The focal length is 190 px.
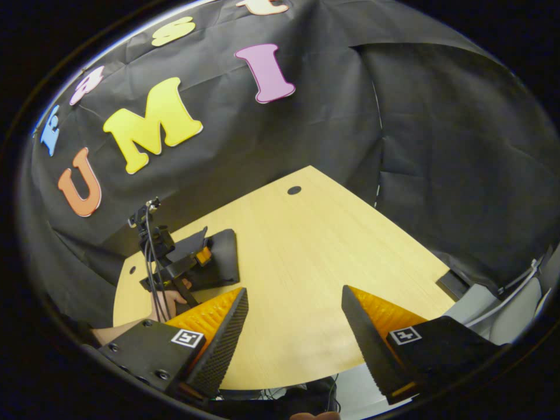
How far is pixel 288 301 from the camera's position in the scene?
309 mm

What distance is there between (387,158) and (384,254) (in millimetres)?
617

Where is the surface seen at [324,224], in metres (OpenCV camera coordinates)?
(0.108, 0.039, 0.441)

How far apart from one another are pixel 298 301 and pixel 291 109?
65.5 cm

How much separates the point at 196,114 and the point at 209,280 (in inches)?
22.02

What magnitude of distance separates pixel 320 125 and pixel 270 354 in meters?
0.782

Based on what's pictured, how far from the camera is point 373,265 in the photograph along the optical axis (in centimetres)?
30.4

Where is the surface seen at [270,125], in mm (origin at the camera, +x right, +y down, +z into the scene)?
(-38, -332, 589)

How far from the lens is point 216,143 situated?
0.565 metres

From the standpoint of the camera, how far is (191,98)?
454 millimetres

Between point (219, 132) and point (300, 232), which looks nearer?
point (300, 232)

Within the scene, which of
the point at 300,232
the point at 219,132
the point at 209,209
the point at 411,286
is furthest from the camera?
the point at 209,209

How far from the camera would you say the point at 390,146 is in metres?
0.671

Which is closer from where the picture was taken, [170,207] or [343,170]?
[170,207]

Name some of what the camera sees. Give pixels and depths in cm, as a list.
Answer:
- folded jeans [222, 262]: 43.1 cm

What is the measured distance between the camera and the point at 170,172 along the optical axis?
0.561m

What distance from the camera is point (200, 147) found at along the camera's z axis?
55.4 cm

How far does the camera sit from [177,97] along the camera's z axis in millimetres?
434
